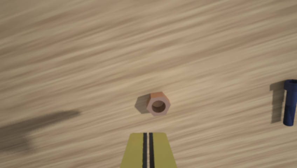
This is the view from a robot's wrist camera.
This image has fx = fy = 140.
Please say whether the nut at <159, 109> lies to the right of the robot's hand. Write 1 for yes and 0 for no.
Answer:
1
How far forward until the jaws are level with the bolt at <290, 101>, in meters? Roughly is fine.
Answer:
0.06 m.
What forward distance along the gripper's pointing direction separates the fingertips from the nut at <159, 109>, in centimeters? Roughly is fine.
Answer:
Something like 6 cm.
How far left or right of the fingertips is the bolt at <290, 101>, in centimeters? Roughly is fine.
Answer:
I'd say 13 cm to the right.
